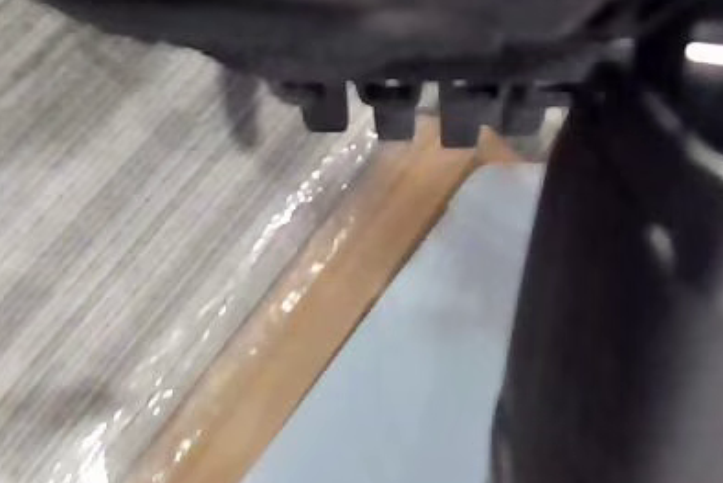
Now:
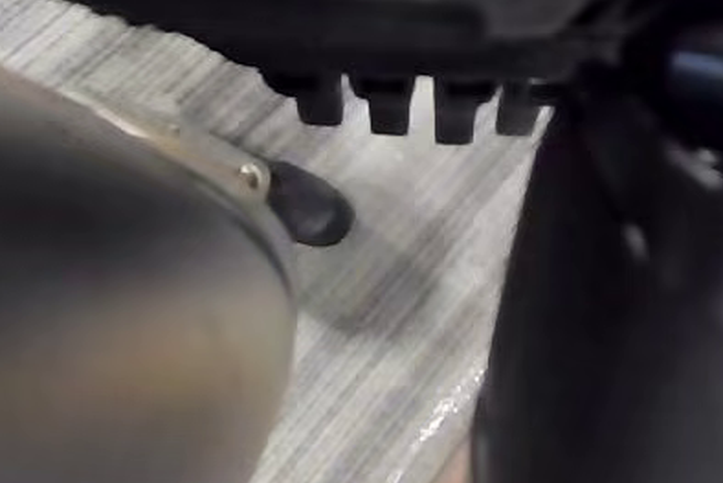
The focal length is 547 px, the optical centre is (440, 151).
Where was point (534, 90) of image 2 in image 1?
on the gripper
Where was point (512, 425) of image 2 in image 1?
on the gripper
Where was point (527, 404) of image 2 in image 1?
on the gripper
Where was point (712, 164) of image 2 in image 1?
on the gripper
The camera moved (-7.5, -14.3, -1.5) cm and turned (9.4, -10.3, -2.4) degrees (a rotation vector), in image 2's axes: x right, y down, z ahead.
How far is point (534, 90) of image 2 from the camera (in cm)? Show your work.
In image 1: it moves with the camera, so can't triangulate
Depth by eye ≈ 11.0 cm
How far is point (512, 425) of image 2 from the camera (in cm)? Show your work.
In image 1: it moves with the camera, so can't triangulate
Depth by eye ≈ 6.6 cm
